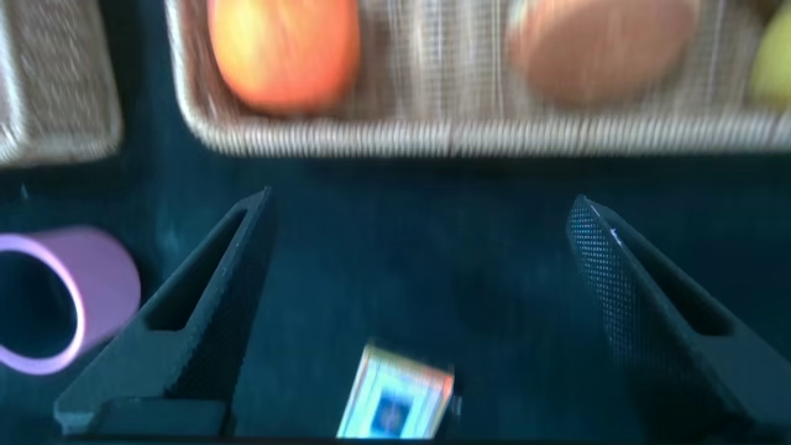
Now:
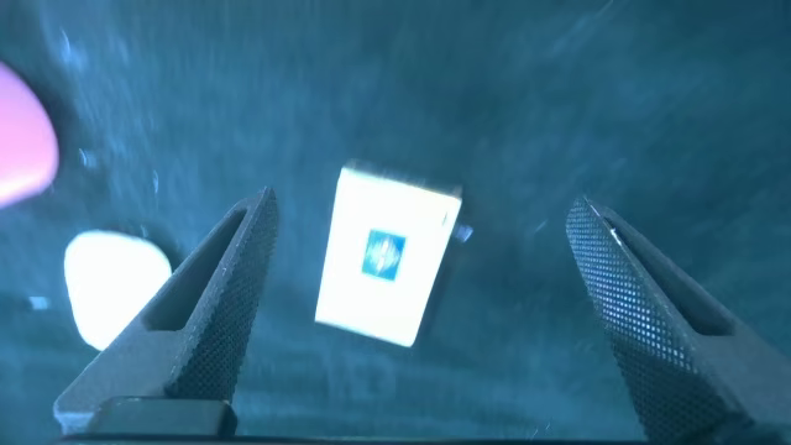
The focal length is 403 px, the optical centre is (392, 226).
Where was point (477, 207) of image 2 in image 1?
[470, 377]
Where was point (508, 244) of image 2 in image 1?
[493, 408]
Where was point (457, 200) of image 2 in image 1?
[455, 374]
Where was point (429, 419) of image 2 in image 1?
out of view
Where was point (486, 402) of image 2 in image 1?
out of view
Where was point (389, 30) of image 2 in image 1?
[413, 248]
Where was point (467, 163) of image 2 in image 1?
[464, 344]
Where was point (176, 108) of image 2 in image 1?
hidden
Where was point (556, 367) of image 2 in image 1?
out of view
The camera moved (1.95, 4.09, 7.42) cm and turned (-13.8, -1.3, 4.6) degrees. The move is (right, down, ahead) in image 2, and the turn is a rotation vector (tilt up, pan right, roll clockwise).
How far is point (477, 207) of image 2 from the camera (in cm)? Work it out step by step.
Match in image 1: (470, 377)
Lens distortion: small
With the camera's turn undone = (470, 377) rotated by (13.8, 1.3, -4.6) degrees = (482, 268)
Shift in y = 268 - 207 = 61 px
Pixels from centre = 268 - 226 = 42 px
Depth = (focal length · move down - pixels from centre · move ahead) / shift = (403 · 4.09 - 42 · 7.42) / 61 = (1648.27 - 311.64) / 61 = 1336.63 / 61 = 21.9 cm
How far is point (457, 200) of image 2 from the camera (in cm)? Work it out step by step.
Match in image 1: (455, 374)
Lens distortion: small
With the camera's turn undone = (455, 374) rotated by (13.8, 1.3, -4.6) degrees = (468, 266)
Shift in y = 266 - 200 = 66 px
Pixels from centre = 266 - 226 = 40 px
Depth = (focal length · move down - pixels from centre · move ahead) / shift = (403 · 4.09 - 40 · 7.42) / 66 = (1648.27 - 296.8) / 66 = 1351.47 / 66 = 20.5 cm
